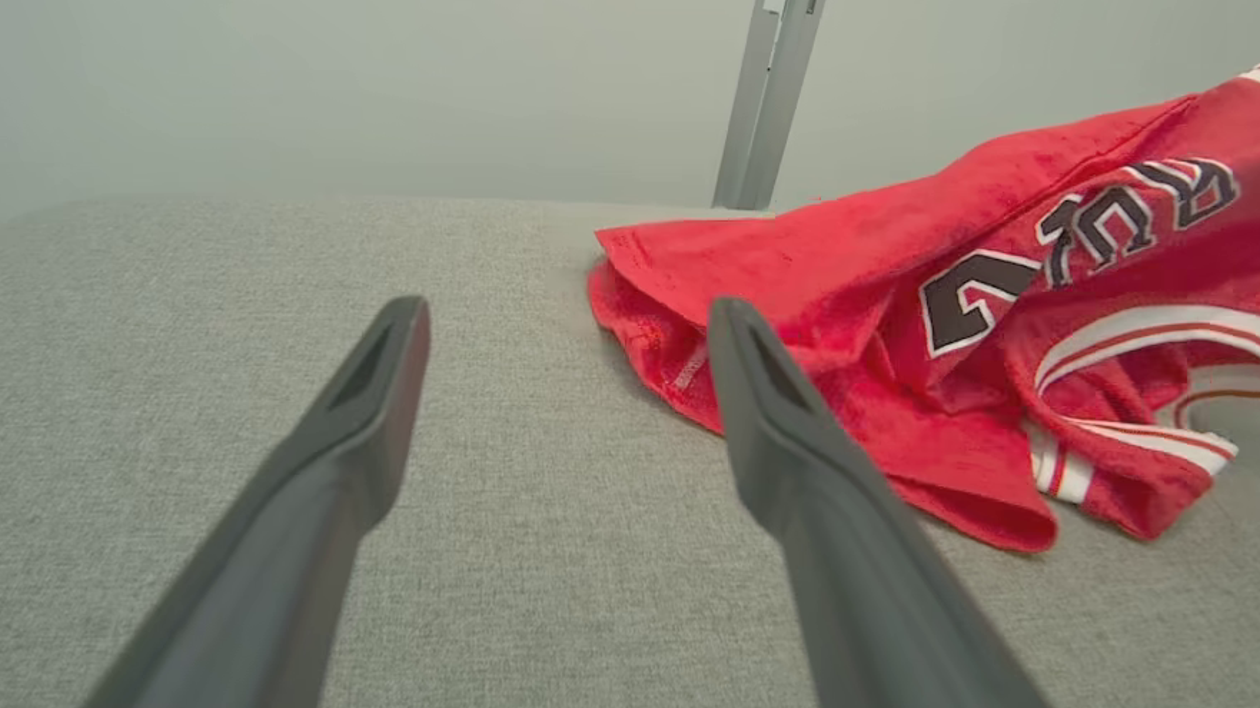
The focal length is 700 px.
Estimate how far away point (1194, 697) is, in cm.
21.3
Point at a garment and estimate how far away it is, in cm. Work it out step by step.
Location: (1184, 251)
Edges: (1018, 135), (1145, 537)
Size in the image = sqrt((1145 - 1018)**2 + (537 - 135)**2) = 422 px
Actual size ~ 16.8 cm
Distance from the camera = focal length * actual size / size in the image = 700 * 16.8 / 422 = 27.9 cm
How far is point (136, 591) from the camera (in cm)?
21.4
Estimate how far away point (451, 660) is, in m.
0.206
